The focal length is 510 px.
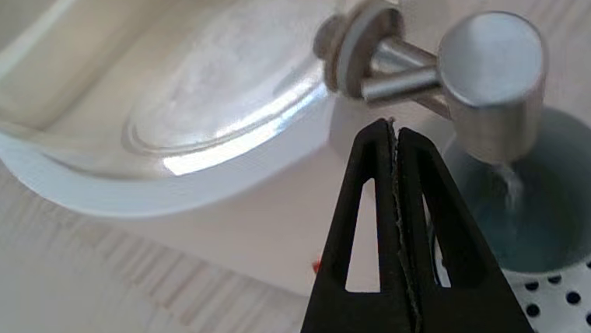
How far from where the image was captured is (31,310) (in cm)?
48.9

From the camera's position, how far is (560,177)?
0.219 m

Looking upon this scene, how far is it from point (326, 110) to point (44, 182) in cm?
10.3

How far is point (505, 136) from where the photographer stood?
116 mm

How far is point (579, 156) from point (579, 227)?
3.1 centimetres

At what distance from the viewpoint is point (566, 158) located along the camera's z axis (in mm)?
213

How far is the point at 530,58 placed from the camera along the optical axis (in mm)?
103

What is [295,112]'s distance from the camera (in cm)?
16.1

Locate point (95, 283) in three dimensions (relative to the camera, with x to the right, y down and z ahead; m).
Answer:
(-0.178, 0.105, 0.472)

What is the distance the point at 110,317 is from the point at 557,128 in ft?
1.287

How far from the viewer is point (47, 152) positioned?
7.44 inches

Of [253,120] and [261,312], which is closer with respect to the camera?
[253,120]

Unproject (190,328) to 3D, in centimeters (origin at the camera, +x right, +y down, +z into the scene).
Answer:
(-8.3, 13.1, 41.9)

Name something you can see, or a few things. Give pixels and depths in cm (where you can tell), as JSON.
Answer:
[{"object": "cup", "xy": [564, 215]}, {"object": "tap", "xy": [494, 78], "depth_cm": 10.4}]

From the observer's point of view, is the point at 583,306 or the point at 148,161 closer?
the point at 148,161

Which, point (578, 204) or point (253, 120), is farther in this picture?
point (578, 204)

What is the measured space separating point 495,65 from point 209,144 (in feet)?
0.317

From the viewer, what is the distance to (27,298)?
497mm
